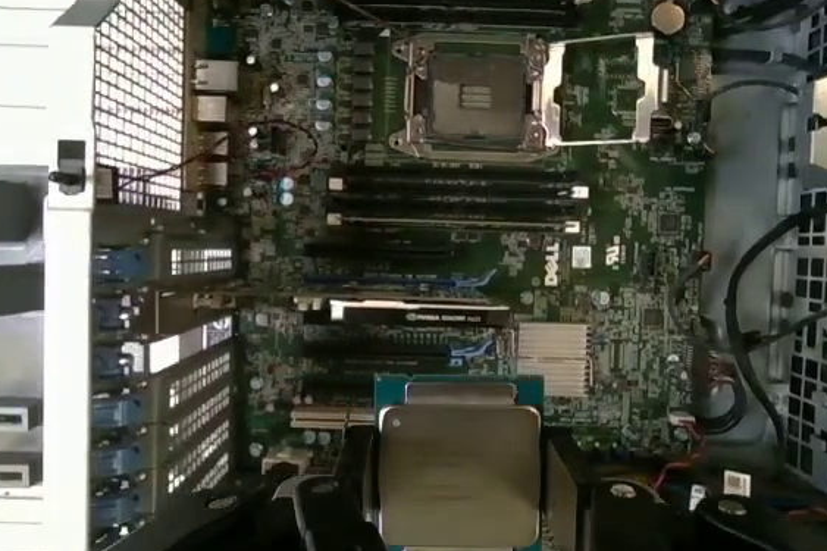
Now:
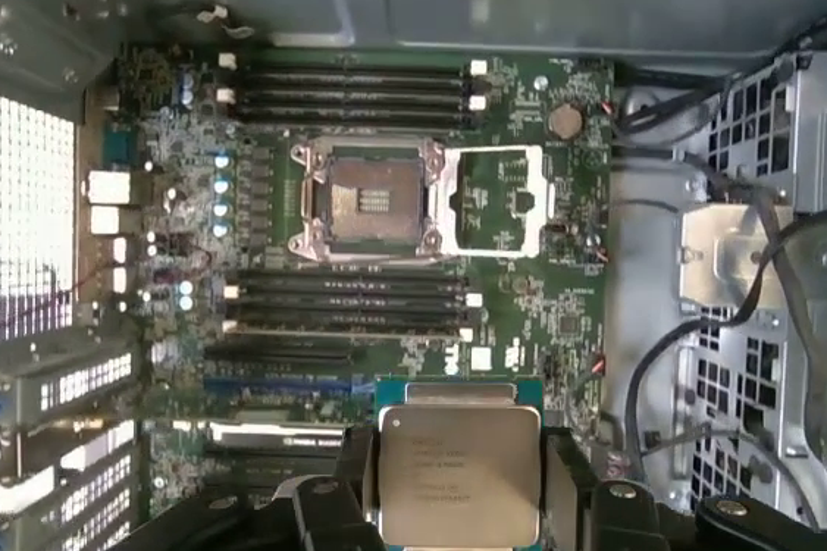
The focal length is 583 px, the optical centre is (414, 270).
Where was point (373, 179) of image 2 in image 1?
[475, 76]
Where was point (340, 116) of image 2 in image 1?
[442, 12]
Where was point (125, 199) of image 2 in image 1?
[234, 87]
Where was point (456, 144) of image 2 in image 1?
[558, 40]
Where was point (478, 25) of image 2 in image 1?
out of view
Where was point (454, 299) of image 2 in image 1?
[556, 195]
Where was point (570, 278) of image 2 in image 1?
[671, 176]
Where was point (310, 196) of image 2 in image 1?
[412, 91]
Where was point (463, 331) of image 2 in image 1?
[569, 223]
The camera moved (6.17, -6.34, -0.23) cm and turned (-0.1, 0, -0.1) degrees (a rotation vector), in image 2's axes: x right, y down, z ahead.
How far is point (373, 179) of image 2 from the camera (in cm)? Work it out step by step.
Match in image 1: (475, 76)
Lens distortion: small
Without the rotation = (475, 76) rotated by (0.1, 0, 0.1) degrees = (475, 75)
Disparity in y = 75 - 179 = -104 px
Pixels from centre = 75 - 270 = -195 px
Depth = (focal length × move down - pixels from centre × move ahead) / disparity = (583 × (-6.34) - (-195) × (-0.23)) / (-104) = (-3696.22 - 44.85) / (-104) = -3741.07 / (-104) = 36.0 cm
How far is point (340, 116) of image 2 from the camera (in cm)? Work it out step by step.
Match in image 1: (442, 12)
Lens distortion: small
Without the rotation = (442, 12) rotated by (0.1, 0, 0.1) degrees = (442, 11)
Disparity in y = 11 - 116 = -105 px
Pixels from centre = 11 - 270 = -259 px
Depth = (focal length × move down - pixels from centre × move ahead) / disparity = (583 × (-6.34) - (-259) × (-0.23)) / (-105) = (-3696.22 - 59.57) / (-105) = -3755.79 / (-105) = 35.8 cm
